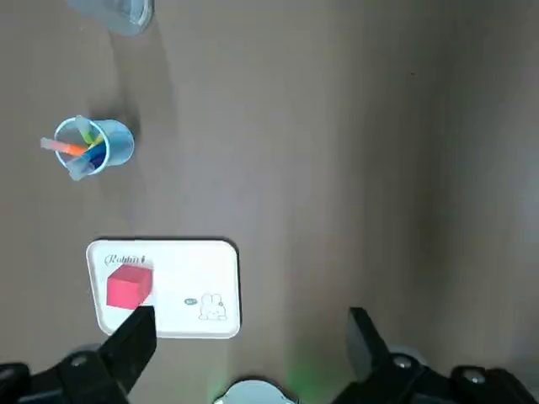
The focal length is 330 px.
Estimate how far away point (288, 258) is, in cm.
64.1
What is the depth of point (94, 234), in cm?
64.9
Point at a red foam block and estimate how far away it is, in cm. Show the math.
Location: (130, 282)
Edges: (107, 283), (149, 290)
Size in pixels = sqrt((149 - 107)^2 + (290 - 283)^2) = 43 px
Physical size ≈ 8.1 cm
Distance = focal length * physical size / size in pixels = 330 * 8.1 / 43 = 62.2 cm
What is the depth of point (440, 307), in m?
0.65
